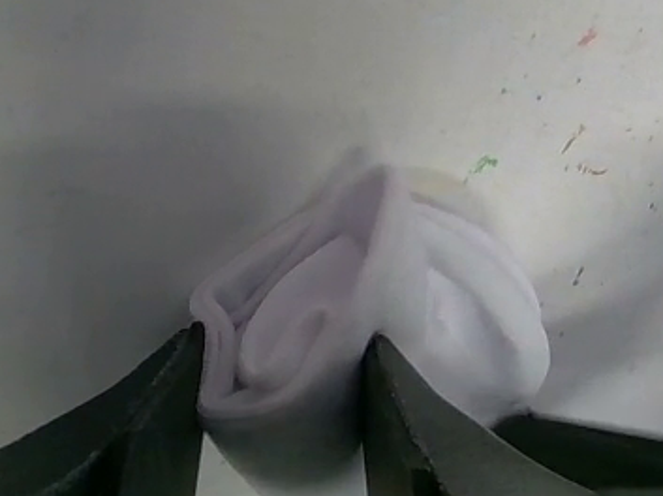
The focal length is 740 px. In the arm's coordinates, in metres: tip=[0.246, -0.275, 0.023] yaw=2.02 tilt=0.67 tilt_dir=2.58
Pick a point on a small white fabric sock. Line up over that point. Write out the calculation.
Small white fabric sock: pixel (376, 260)
Where the gripper would land: (283, 347)
Error right in the image: about 0.017 m
Error up in the image: about 0.019 m
Image right, in the arm's axes = (cos(yaw), sin(yaw)) = (cos(2.02), sin(2.02)) = (-0.434, 0.901)
Image up, in the arm's axes = (-sin(yaw), cos(yaw)) = (-0.901, -0.434)
Move = error right * image right + error up * image up = 0.017 * (-0.434, 0.901) + 0.019 * (-0.901, -0.434) = (-0.024, 0.007) m
Target = tip + move = (0.246, -0.275) + (-0.024, 0.007) = (0.222, -0.268) m
Length of the move = sqrt((-0.024)^2 + 0.007^2) = 0.025 m
Lined up to begin with (within 0.02 m)? 0.025 >= 0.02, so no
